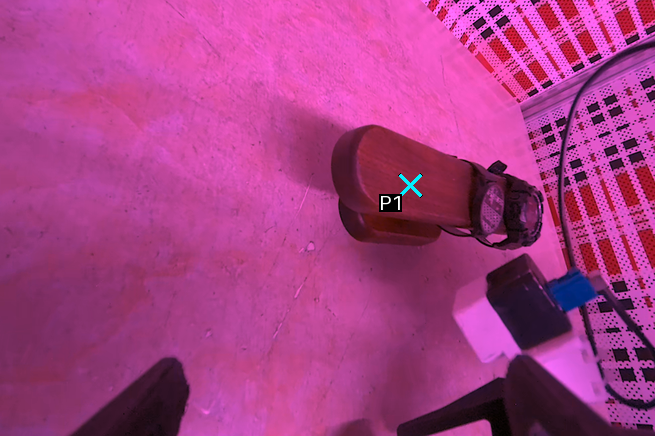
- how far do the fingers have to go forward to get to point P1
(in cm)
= 12.8
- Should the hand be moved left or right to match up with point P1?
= right
